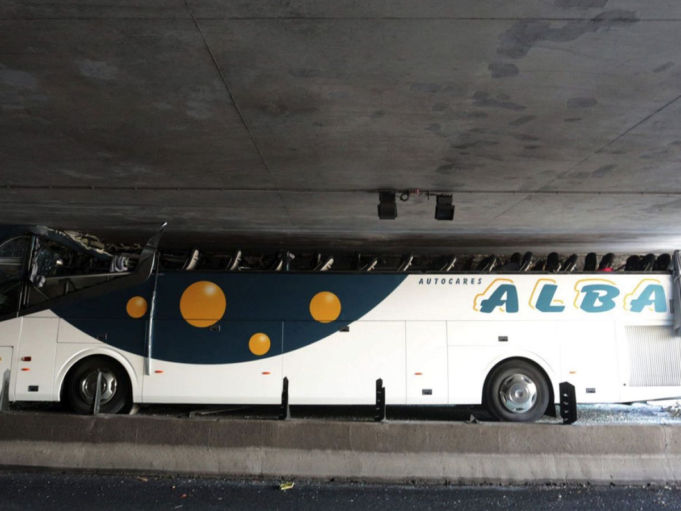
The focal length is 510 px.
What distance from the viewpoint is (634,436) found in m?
5.80

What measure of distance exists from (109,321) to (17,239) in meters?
2.10

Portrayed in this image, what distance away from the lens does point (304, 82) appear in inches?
172

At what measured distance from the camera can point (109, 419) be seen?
6.79m

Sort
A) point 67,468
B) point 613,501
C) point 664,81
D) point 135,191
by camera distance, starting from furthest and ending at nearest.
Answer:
point 135,191 > point 67,468 > point 613,501 > point 664,81

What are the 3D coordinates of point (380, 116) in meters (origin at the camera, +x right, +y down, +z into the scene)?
(0.40, -1.37, 5.02)

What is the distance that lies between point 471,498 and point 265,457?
248cm

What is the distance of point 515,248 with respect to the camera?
41.7 feet

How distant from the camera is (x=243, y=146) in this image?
592cm

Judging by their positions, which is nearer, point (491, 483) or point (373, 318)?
point (491, 483)

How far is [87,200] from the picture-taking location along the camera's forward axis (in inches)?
335

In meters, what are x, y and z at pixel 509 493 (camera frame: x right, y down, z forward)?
(1.91, 2.69, 5.65)

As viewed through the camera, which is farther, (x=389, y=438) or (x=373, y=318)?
(x=373, y=318)

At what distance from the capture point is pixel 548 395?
8567 millimetres

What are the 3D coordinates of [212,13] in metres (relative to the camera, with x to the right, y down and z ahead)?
(-0.84, -1.59, 3.44)

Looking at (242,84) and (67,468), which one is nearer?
(242,84)

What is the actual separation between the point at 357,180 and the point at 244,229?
4.14 m

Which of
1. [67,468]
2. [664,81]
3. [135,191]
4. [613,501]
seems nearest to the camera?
[664,81]

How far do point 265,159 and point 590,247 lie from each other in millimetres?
9729

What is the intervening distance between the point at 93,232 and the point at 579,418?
10.5 m

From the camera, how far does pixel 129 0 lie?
3.35 metres

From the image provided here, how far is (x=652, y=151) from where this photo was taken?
18.9 feet

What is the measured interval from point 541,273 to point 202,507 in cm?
628
